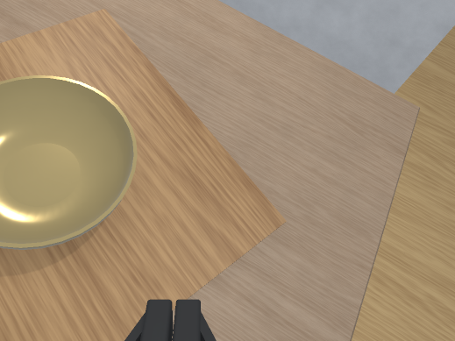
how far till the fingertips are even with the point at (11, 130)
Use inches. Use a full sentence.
Depth-wise, along the approach, the point at (11, 130) lies in front of the fingers by 10.5 inches.
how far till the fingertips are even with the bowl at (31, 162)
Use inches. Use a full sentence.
Depth-wise, along the approach, the bowl at (31, 162) lies in front of the fingers by 9.8 inches.
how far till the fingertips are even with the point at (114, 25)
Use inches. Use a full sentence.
Depth-wise, along the approach, the point at (114, 25) lies in front of the fingers by 16.2 inches.
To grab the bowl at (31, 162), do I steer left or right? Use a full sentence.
From the hand's current position, the bowl at (31, 162) is to the left.
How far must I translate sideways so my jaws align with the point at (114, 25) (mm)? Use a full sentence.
The side offset from the fingertips to the point at (114, 25) works out to 98 millimetres left.
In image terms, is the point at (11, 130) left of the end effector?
Yes
